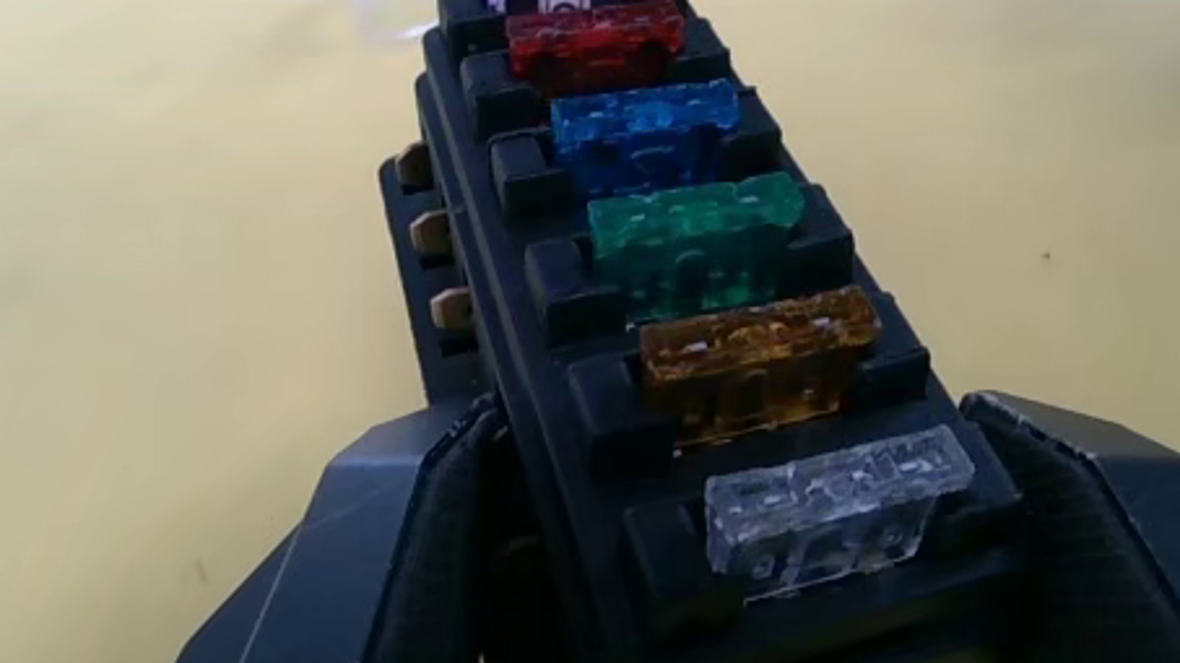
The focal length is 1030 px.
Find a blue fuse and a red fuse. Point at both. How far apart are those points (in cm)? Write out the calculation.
Blue fuse: pixel (643, 139), depth ≈ 10.2 cm
Red fuse: pixel (614, 48), depth ≈ 11.4 cm
Difference across the image ≈ 1.3 cm
Depth difference = 11.4 − 10.2 = 1.2 cm
Distance = √(difference across the image² + depth difference²) = √(1.3² + 1.2²) = 1.8 cm
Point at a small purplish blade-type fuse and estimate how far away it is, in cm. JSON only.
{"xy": [817, 518], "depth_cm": 7.3}
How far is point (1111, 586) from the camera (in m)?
0.069
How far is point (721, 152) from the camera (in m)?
0.104
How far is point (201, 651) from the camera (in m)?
0.063
